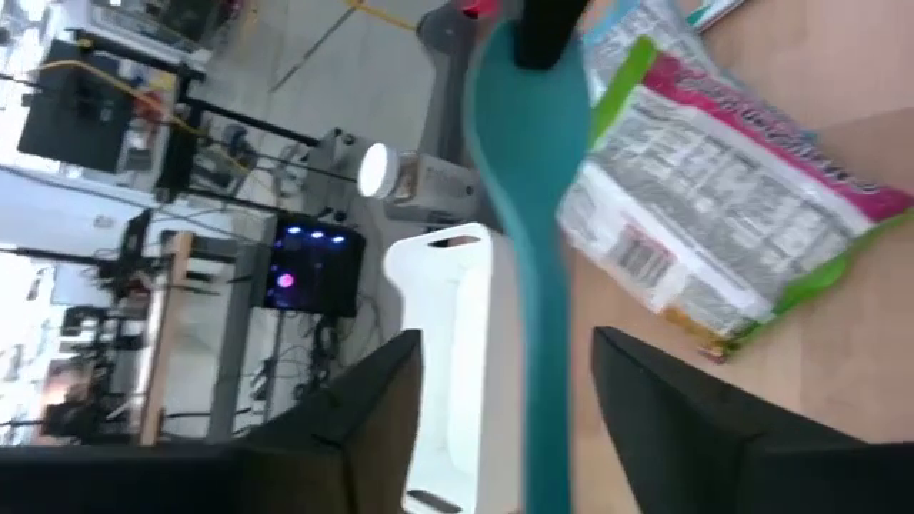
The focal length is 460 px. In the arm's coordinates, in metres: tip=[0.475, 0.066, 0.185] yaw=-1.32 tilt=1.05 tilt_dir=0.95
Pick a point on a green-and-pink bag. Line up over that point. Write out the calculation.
Green-and-pink bag: pixel (729, 187)
Spot straight below the gripper: (771, 392)
Offset right in the picture: about 0.017 m, ignoring height (the point only appears left of the landing spot because of the viewpoint)
Offset up in the picture: about 0.087 m
Picture right, in the arm's axes = (cos(yaw), sin(yaw)) = (cos(-1.32), sin(-1.32)) = (0.248, -0.969)
Picture up, in the arm's axes = (-sin(yaw), cos(yaw)) = (0.969, 0.248)
Move = offset right * picture right + offset up * picture up = 0.017 * (0.248, -0.969) + 0.087 * (0.969, 0.248) = (0.089, 0.005) m
New position = tip + move = (0.475, 0.066) + (0.089, 0.005) = (0.564, 0.071) m
Distance to move = sqrt(0.089^2 + 0.005^2) = 0.089 m
Lined up already (within 0.02 m)? 0.089 >= 0.02, so no
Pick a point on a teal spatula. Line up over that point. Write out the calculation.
Teal spatula: pixel (527, 214)
Spot straight below the gripper: (771, 392)
Offset right in the picture: about 0.015 m, ignoring height (the point only appears left of the landing spot because of the viewpoint)
Offset up in the picture: about 0.025 m
Picture right, in the arm's axes = (cos(yaw), sin(yaw)) = (cos(-1.32), sin(-1.32)) = (0.248, -0.969)
Picture up, in the arm's axes = (-sin(yaw), cos(yaw)) = (0.969, 0.248)
Move = offset right * picture right + offset up * picture up = 0.015 * (0.248, -0.969) + 0.025 * (0.969, 0.248) = (0.028, -0.008) m
New position = tip + move = (0.475, 0.066) + (0.028, -0.008) = (0.503, 0.058) m
Distance to move = sqrt(0.028^2 + (-0.008)^2) = 0.029 m
Lined up already (within 0.02 m)? 0.029 >= 0.02, so no
